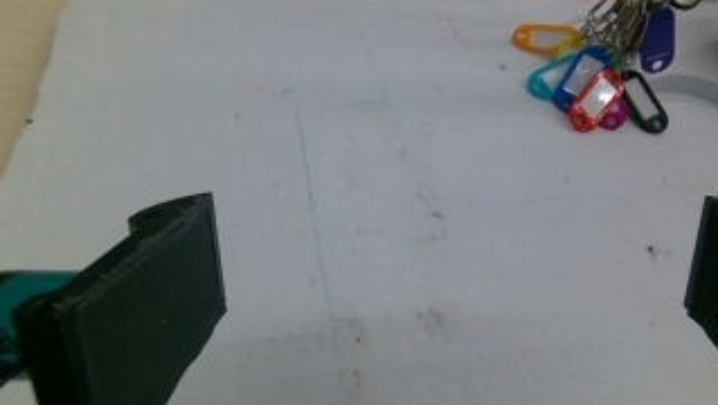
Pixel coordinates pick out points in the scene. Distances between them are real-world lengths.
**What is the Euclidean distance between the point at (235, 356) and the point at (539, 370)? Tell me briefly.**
Somewhere around 12.2 centimetres.

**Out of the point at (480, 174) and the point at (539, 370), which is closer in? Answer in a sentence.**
The point at (539, 370) is closer.

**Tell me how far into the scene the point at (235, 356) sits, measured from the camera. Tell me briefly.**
Looks like 19.3 centimetres.

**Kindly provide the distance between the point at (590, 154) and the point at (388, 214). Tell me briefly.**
roughly 13.7 centimetres

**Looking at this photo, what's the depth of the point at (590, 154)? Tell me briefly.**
Depth: 28.3 centimetres.

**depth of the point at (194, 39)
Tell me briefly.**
About 31.0 centimetres.

